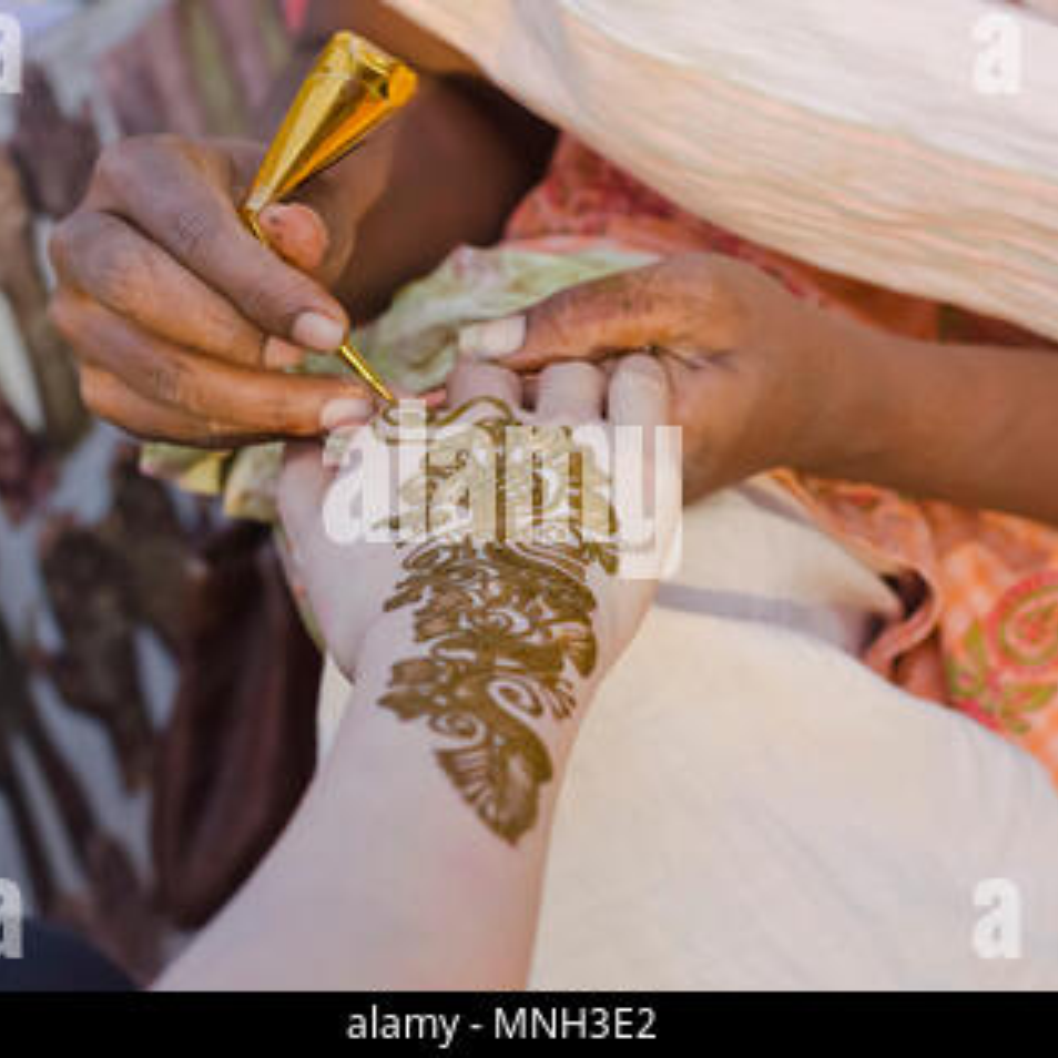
Edge to edge, the gold henna cone tip spans 2.0 cm.
The distance from the camera to the gold henna cone tip is 48.1 cm.
